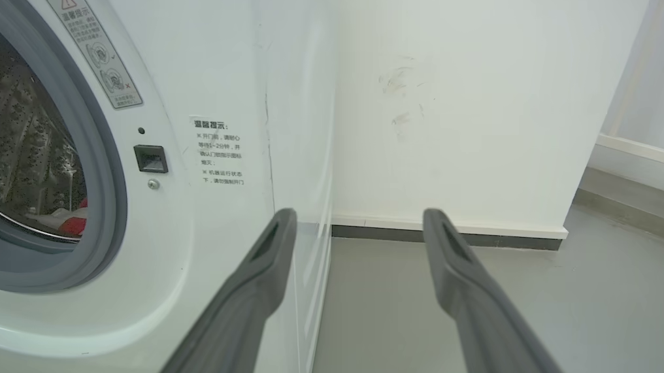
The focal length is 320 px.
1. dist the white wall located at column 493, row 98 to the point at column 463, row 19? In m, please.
0.197 meters.
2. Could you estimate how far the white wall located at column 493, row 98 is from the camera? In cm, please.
76.9 centimeters.
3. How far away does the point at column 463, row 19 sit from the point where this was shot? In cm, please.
71.0 centimeters.
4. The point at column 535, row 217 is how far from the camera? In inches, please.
34.8 inches.
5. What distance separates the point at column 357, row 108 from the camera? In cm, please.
82.3 centimeters.
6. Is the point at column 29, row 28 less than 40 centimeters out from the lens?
Yes.
